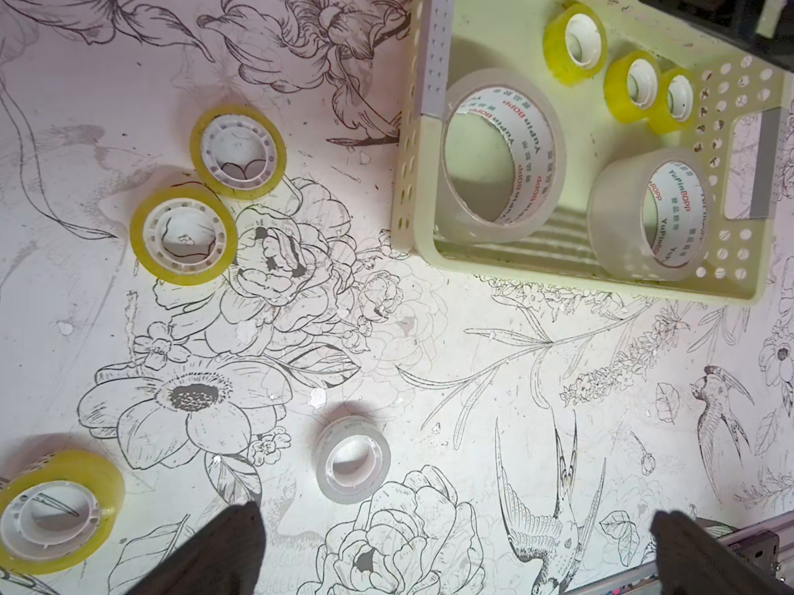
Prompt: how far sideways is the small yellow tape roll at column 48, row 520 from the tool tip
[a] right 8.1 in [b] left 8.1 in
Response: b

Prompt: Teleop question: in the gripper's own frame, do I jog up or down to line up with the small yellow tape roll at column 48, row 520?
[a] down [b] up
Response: a

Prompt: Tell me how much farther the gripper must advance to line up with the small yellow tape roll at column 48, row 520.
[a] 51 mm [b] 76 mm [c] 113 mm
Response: b

